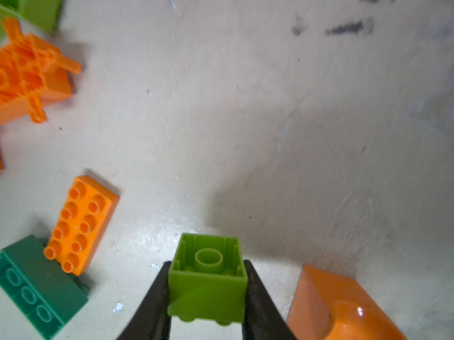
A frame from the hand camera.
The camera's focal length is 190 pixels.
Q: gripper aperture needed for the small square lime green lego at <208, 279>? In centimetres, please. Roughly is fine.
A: Something like 3 centimetres.
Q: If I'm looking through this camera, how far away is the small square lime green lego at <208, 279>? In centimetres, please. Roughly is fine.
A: Somewhere near 8 centimetres.
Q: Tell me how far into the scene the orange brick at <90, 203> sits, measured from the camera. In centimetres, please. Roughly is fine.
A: It's 13 centimetres away.
